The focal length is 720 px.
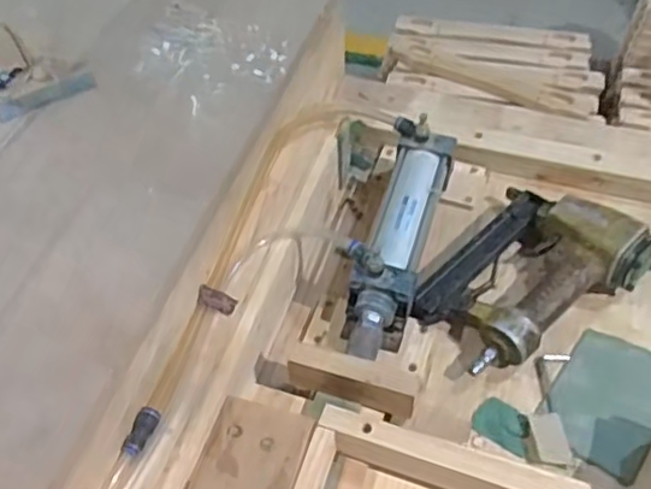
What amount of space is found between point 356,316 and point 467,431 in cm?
14.5

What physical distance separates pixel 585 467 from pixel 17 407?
1.561ft

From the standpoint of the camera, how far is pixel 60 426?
1.672 feet

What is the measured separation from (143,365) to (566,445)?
14.84 inches

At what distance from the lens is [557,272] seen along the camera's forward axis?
0.721m

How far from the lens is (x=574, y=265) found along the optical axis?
2.398 feet

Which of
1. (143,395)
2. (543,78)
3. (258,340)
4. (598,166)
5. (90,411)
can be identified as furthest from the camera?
(543,78)

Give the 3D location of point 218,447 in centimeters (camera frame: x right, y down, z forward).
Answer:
(-8.8, 16.7, 58.5)

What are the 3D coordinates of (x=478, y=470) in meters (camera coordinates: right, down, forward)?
(0.119, 0.176, 0.568)

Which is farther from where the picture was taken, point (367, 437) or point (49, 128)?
point (49, 128)

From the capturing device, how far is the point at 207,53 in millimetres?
778

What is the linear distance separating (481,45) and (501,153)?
43.53 inches

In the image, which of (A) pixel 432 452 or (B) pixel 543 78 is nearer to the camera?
(A) pixel 432 452

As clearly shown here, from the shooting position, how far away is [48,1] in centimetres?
84.0

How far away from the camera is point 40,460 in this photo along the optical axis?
0.494 meters

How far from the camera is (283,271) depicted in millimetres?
701

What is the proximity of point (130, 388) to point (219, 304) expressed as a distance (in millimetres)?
122

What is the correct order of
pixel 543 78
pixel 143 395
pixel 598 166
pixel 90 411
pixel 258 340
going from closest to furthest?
pixel 90 411
pixel 143 395
pixel 258 340
pixel 598 166
pixel 543 78

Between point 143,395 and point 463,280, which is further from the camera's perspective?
point 463,280

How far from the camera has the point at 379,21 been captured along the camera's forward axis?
93.22 inches

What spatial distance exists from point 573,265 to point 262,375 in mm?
328

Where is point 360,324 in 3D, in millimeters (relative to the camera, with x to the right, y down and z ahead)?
(32, 75, 675)

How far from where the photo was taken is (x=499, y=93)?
1751mm
